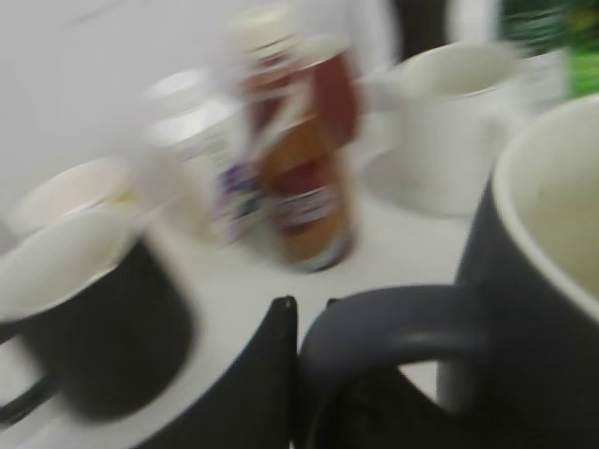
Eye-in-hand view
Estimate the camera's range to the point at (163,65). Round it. The camera sees the point at (163,65) at a depth of 0.40 meters.
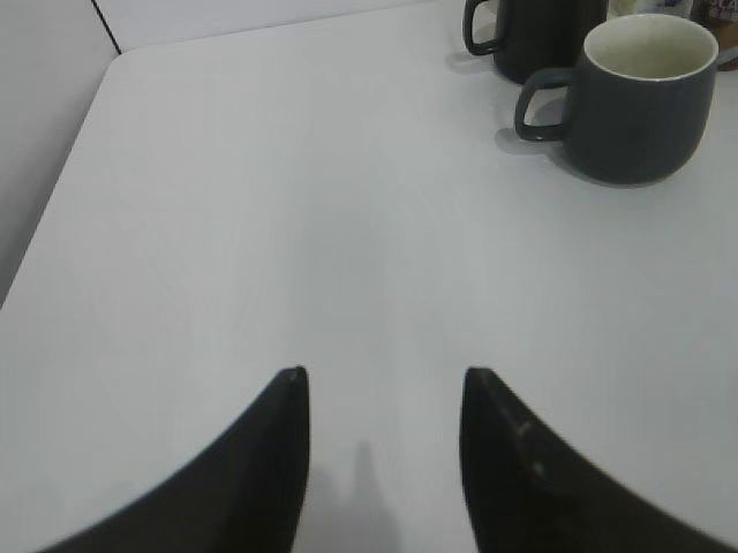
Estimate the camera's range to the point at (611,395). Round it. The camera sees the point at (611,395) at a depth of 0.29 meters.
